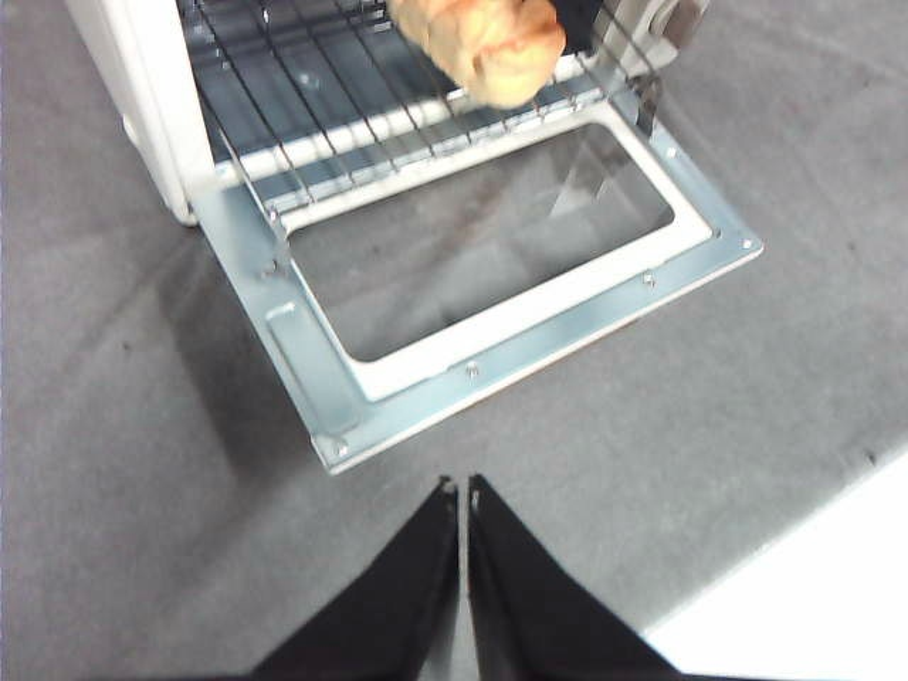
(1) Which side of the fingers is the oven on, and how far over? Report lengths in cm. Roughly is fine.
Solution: 3 left
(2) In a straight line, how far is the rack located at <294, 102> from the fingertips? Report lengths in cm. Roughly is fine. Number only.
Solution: 31
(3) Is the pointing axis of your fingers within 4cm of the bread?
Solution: No
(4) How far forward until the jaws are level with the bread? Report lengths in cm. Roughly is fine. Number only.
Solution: 24
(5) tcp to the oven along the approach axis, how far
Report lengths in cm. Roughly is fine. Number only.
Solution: 28
